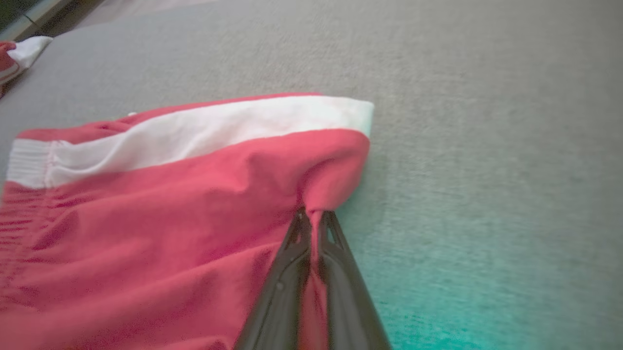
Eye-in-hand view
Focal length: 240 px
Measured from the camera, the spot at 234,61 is 18 cm away.
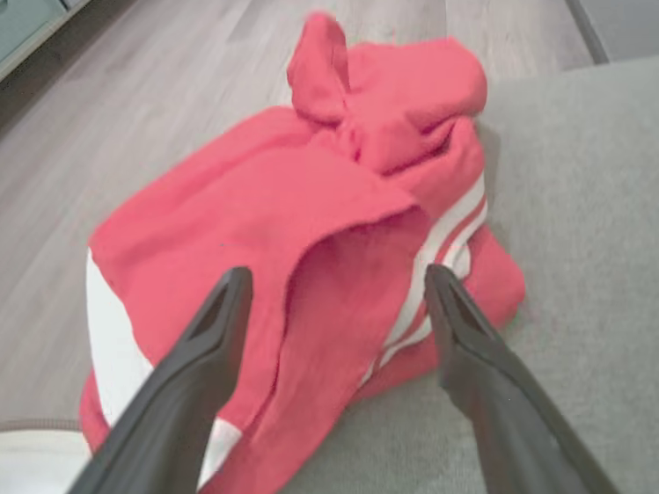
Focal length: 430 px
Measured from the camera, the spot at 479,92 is 23 cm away.
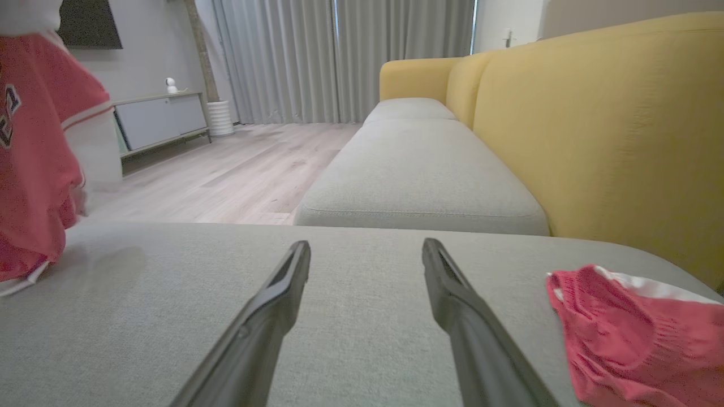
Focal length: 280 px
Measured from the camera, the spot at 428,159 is 79 cm away.
